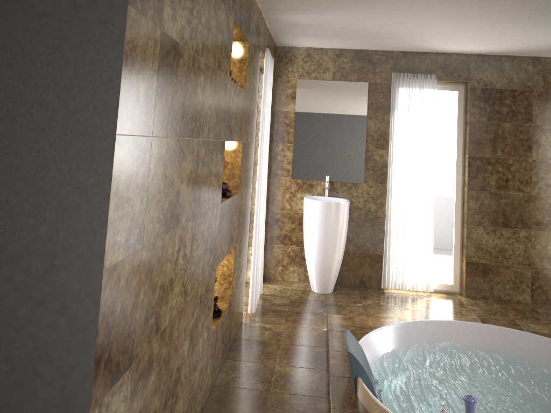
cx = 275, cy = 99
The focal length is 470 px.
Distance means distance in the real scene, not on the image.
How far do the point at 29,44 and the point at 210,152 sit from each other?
1.18 m

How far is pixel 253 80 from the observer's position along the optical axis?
3600 mm

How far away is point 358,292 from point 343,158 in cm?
133

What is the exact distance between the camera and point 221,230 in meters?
2.70

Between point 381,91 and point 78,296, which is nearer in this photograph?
point 78,296

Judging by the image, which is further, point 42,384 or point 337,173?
point 337,173

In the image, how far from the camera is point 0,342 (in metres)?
1.23

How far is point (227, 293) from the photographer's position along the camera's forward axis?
317cm

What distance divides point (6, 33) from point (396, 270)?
439 centimetres

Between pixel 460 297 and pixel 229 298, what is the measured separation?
2740mm

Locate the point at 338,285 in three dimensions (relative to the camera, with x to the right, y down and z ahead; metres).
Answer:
(0.65, 1.93, 4.82)

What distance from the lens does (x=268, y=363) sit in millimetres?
3032

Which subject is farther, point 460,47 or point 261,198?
point 460,47

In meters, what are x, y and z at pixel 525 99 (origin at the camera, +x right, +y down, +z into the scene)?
(2.59, 0.00, 4.82)

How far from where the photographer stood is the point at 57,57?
1.29 meters

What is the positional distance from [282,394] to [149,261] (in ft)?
5.45

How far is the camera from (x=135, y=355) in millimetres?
1477

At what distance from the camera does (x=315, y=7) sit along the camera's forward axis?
11.9 ft

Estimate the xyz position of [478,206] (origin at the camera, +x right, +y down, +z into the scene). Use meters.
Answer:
(2.08, 1.09, 4.77)

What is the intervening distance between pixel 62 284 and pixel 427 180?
166 inches

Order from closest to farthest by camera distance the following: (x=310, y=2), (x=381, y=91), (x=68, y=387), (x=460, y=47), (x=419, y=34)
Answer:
(x=68, y=387), (x=310, y=2), (x=419, y=34), (x=460, y=47), (x=381, y=91)

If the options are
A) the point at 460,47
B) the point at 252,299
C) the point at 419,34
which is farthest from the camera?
the point at 460,47

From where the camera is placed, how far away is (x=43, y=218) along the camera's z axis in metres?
1.25
